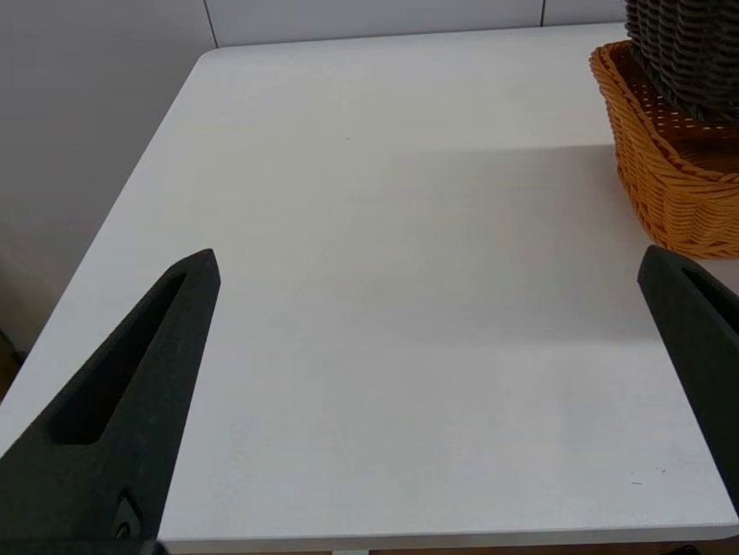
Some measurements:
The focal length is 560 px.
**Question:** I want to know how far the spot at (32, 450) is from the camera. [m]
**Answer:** 0.075 m, roughly.

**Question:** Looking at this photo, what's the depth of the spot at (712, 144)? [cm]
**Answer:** Looks like 46.7 cm.

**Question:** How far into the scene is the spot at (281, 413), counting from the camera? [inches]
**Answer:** It's 12.6 in away.

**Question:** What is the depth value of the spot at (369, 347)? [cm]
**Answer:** About 34.9 cm from the camera.

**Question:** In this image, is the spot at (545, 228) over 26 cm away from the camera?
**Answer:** yes

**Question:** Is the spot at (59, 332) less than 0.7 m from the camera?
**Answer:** yes

